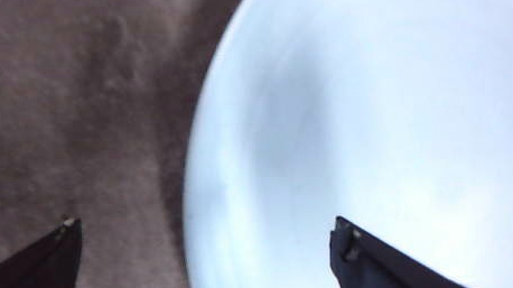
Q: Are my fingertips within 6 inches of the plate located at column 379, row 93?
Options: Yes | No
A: Yes
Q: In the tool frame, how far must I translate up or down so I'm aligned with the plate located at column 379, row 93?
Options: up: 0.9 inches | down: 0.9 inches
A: up: 0.9 inches
